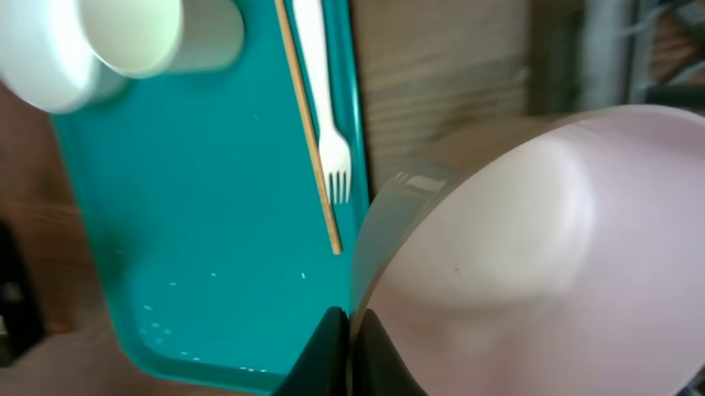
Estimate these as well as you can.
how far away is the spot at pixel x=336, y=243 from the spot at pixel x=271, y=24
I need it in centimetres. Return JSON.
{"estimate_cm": 17.7}
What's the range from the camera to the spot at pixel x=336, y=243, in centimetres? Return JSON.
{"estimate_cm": 29.6}
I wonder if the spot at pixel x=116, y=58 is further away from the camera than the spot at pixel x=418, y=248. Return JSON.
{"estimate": true}
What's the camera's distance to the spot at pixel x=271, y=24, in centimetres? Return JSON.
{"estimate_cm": 26.8}
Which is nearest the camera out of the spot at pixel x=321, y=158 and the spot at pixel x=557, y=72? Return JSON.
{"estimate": "spot at pixel x=557, y=72"}
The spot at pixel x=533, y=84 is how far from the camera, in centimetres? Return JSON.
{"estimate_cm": 23.4}
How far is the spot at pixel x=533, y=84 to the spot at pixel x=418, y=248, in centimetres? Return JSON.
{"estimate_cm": 16.9}
